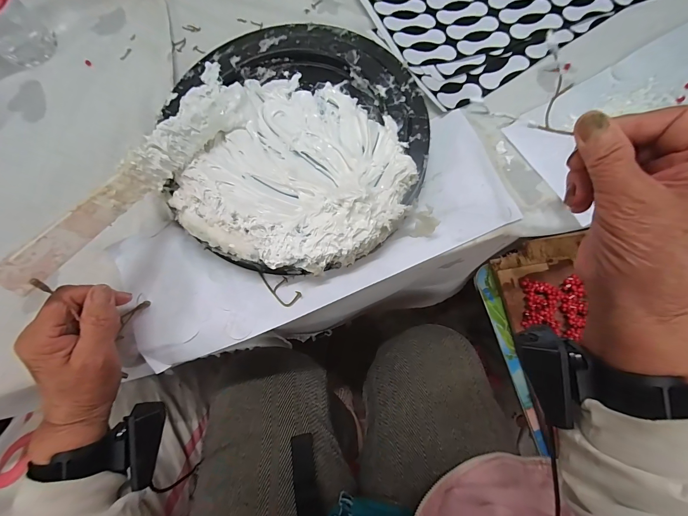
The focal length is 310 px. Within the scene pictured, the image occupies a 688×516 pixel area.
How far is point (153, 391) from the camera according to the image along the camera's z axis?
0.59 meters

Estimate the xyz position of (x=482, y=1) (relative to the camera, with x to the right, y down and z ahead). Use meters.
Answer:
(0.190, -0.350, 0.418)

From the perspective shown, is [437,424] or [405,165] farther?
[437,424]

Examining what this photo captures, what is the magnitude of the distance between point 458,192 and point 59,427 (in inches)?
16.11

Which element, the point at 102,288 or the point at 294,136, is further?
the point at 294,136

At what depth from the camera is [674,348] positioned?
0.536 feet

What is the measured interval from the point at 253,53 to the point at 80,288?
0.29 meters

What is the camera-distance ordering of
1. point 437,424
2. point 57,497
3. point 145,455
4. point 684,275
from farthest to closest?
point 437,424
point 145,455
point 57,497
point 684,275

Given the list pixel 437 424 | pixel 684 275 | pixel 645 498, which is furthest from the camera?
pixel 437 424

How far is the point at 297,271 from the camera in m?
0.31

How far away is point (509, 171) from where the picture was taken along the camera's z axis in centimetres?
34.7

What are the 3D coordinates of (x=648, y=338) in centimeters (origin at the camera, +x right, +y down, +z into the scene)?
(16.8, 4.4, 16.9)

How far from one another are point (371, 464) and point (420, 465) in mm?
75

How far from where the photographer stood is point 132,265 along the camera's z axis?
31.6 cm

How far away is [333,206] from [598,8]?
0.48m

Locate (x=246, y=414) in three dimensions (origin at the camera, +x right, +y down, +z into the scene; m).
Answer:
(-0.126, 0.202, 0.395)

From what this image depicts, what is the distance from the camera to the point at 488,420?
0.39 metres

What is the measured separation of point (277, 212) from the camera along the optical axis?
285mm

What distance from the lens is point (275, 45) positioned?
344 millimetres

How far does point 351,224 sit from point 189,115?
18.4cm

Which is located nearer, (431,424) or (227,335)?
(227,335)

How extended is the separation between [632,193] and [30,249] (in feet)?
1.25

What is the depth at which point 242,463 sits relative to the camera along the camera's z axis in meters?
0.37
